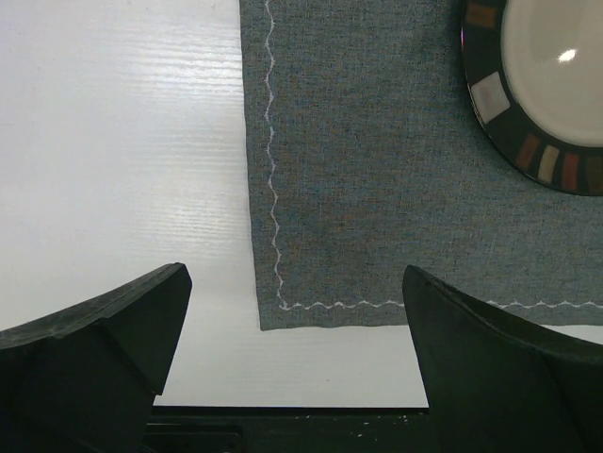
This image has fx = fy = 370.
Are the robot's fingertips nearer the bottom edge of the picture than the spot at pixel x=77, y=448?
no

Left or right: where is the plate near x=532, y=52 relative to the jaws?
right

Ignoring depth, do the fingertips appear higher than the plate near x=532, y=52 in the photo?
no

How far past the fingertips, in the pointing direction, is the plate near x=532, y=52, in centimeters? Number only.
16.3

